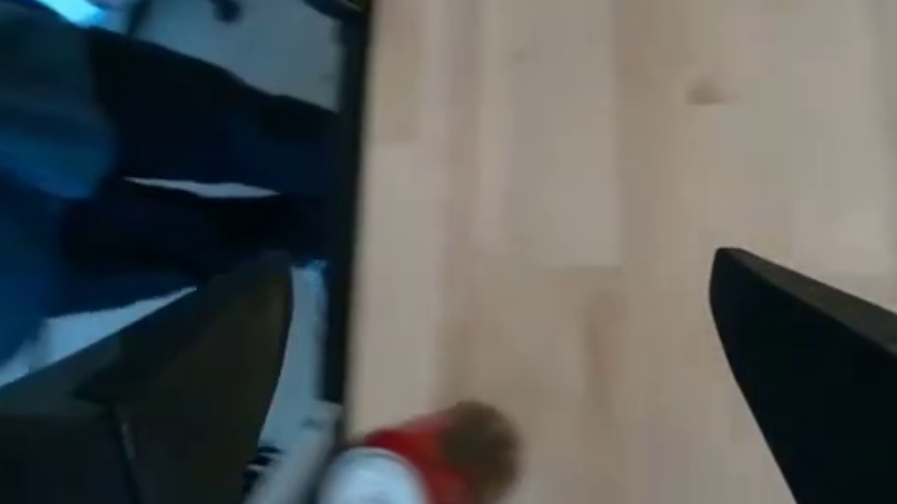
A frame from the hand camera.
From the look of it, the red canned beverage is twenty-eight centimetres from the camera.
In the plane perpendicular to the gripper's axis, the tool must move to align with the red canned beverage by two centimetres to the left and seventeen centimetres down.
